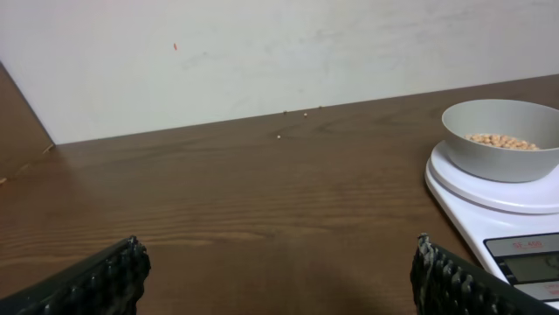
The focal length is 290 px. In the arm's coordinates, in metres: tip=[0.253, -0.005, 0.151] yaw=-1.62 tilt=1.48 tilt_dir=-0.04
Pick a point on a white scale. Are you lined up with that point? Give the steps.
White scale: at (515, 210)
Spot straight below the gripper: below the picture
Gap right in the picture ≈ 0.203 m
Gap up in the picture ≈ 0.135 m
Picture right, in the arm's axes = (cos(yaw), sin(yaw)) = (cos(-1.62), sin(-1.62)) = (-0.049, -0.999)
Picture up, in the arm's axes = (-sin(yaw), cos(yaw)) = (0.999, -0.049)
Move = gap right × picture right + gap up × picture up = 0.203 × (-0.049, -0.999) + 0.135 × (0.999, -0.049) = (0.125, -0.209) m
New position = tip + move = (0.253, -0.005) + (0.125, -0.209) = (0.378, -0.214) m
Distance to move = √(0.125² + (-0.209)²) = 0.244 m
Lined up (within 0.02 m)? 0.244 ≥ 0.02, so no
